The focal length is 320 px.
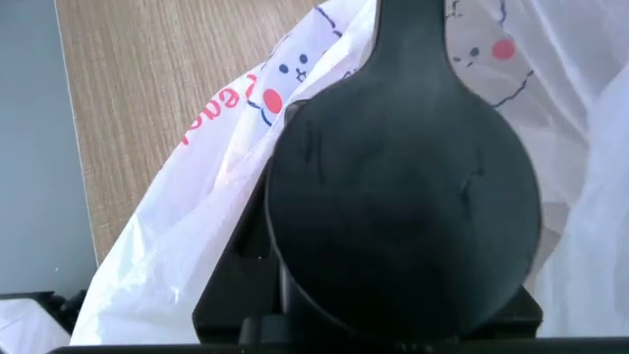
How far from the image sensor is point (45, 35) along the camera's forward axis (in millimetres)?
940
